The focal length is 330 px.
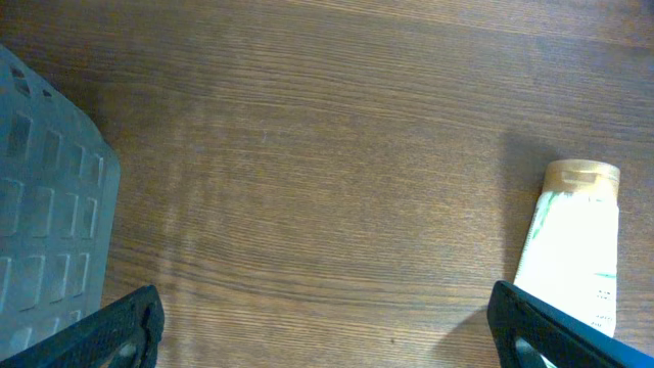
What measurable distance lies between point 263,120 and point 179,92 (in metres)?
0.081

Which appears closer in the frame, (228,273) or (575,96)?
(228,273)

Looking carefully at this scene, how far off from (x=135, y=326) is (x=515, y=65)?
0.366m

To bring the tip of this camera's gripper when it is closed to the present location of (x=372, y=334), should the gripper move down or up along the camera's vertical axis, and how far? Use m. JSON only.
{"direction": "down", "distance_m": 0.088}

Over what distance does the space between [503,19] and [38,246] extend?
1.380ft

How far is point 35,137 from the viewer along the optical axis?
6.98 inches

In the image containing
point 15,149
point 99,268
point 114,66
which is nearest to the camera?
point 15,149

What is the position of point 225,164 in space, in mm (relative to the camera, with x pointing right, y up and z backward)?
(-90, 18, -290)

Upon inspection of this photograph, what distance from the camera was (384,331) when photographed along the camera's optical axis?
0.883 feet

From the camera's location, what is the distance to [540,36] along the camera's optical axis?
0.329 m

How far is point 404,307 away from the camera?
0.274 m

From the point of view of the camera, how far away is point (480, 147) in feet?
0.996

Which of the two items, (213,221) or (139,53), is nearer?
(213,221)

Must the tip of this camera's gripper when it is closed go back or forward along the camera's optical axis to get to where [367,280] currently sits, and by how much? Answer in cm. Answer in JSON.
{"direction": "forward", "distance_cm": 18.1}

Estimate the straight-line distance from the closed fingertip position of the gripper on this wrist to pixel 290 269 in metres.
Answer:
0.186

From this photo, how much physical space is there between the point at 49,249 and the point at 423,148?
282mm

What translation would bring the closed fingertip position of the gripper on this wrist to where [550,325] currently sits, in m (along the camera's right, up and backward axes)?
(0.049, 0.003, 0.024)

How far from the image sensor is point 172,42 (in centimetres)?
31.0

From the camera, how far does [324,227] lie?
0.283m

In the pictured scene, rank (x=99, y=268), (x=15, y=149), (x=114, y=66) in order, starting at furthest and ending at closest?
(x=114, y=66), (x=99, y=268), (x=15, y=149)

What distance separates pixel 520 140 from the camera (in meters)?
0.307

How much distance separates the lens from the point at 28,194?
0.174 m

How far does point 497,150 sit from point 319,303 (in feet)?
0.687

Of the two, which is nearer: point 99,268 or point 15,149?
point 15,149

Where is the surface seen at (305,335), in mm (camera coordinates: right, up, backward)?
(-19, -121, -266)

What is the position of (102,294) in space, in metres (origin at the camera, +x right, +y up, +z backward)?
(-0.182, -0.089, -0.264)

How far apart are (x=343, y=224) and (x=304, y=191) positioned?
1.75 inches
